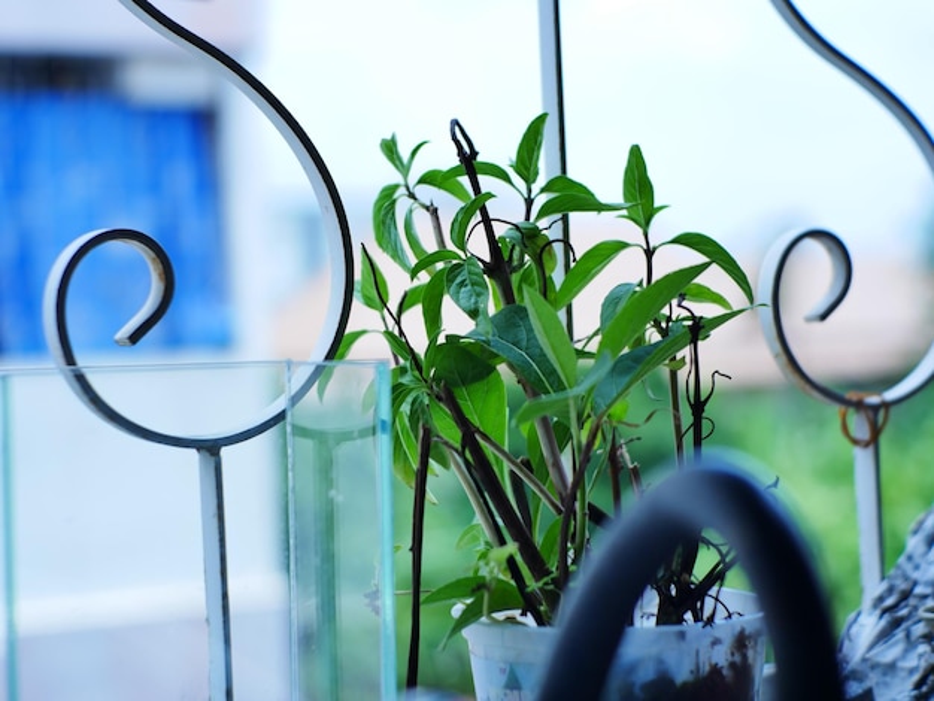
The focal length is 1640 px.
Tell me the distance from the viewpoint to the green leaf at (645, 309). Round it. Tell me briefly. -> Approximately 81 cm.
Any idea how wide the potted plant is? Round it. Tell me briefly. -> The potted plant: about 20 cm.
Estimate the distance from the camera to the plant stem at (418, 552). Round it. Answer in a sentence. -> It's about 88 cm away.
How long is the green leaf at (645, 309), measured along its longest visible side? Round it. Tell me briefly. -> Probably 7 cm.
